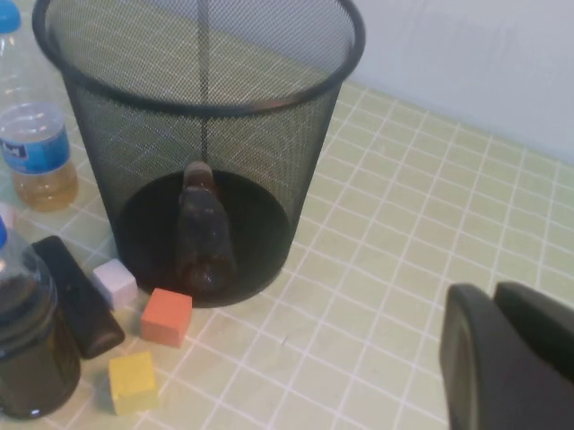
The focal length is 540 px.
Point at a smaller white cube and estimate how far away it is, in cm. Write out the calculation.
Position in the image: (114, 281)
Edges: (102, 265), (129, 302)
Size in the image = √((129 - 102)² + (302 - 265)²) = 46 px
Physical size ≈ 4.1 cm
Distance from the camera = focal length · physical size / size in the image = 540 · 4.1 / 46 = 48.1 cm
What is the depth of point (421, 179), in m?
0.683
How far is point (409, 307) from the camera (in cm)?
53.7
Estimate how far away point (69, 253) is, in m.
0.488
